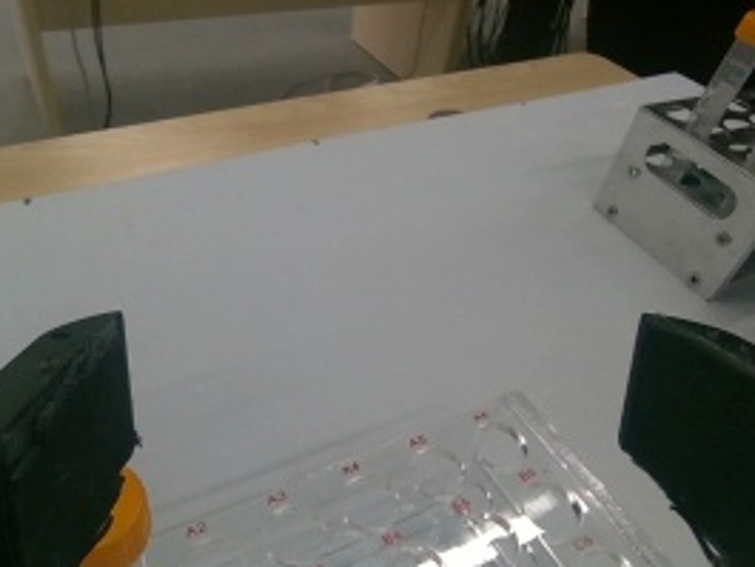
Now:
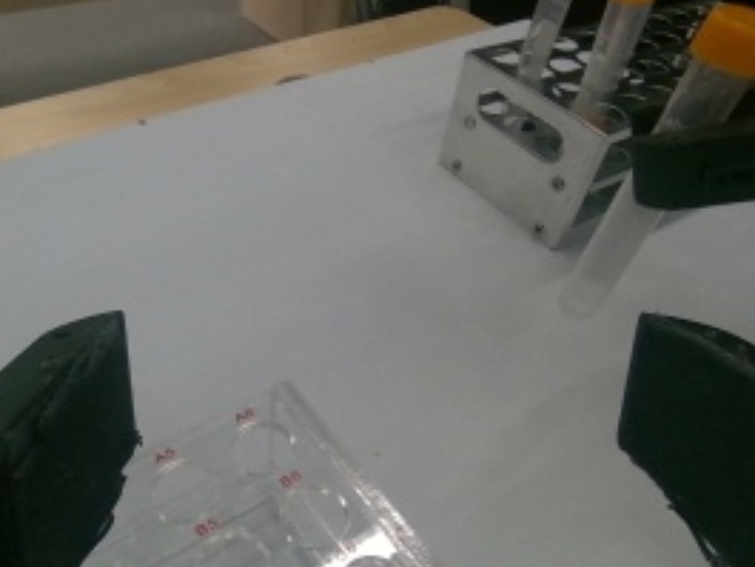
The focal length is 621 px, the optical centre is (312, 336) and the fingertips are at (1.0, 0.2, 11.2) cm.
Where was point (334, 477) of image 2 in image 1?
[562, 477]
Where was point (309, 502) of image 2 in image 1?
[533, 498]
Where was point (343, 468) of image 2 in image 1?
[575, 468]
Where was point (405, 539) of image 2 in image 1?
[633, 536]
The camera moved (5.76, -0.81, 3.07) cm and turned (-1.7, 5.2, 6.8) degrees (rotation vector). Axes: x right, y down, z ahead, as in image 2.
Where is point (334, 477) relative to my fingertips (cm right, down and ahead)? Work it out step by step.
Same point in image 1: (562, 477)
Lens distortion: small
Without the rotation = (562, 477) rotated by (1.7, -5.2, -6.8) degrees = (511, 427)
Parallax in x = 511 - 334 = 177 px
Pixels from centre = 511 - 312 = 199 px
Depth = (focal length * move right - pixels from centre * move ahead) / parallax = (621 * 5.76 - 199 * 3.07) / 177 = (3576.96 - 610.93) / 177 = 2966.03 / 177 = 16.8 cm
Right of the camera = (x - centre x) * depth / focal length = (334 - 312) * 16.8 / 621 = 0.6 cm
Down from the camera = (y - centre y) * depth / focal length = (477 - 336) * 16.8 / 621 = 3.8 cm
From the fingertips = (right, down, depth) - fingertips = (0.6, 3.8, 16.8) - (1.0, 0.2, 11.2) = (-0.4, 3.6, 5.6) cm
If I closed now, would that point be between the fingertips? no
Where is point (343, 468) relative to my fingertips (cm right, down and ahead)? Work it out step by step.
Same point in image 1: (575, 468)
Lens distortion: small
Without the rotation = (575, 468) rotated by (1.7, -5.2, -6.8) degrees = (522, 417)
Parallax in x = 522 - 343 = 179 px
Pixels from centre = 522 - 312 = 210 px
Depth = (focal length * move right - pixels from centre * move ahead) / parallax = (621 * 5.76 - 210 * 3.07) / 179 = (3576.96 - 644.7) / 179 = 2932.26 / 179 = 16.4 cm
Right of the camera = (x - centre x) * depth / focal length = (343 - 312) * 16.4 / 621 = 0.8 cm
Down from the camera = (y - centre y) * depth / focal length = (468 - 336) * 16.4 / 621 = 3.5 cm
From the fingertips = (right, down, depth) - fingertips = (0.8, 3.5, 16.4) - (1.0, 0.2, 11.2) = (-0.2, 3.3, 5.2) cm
If I closed now, would that point be between the fingertips? no
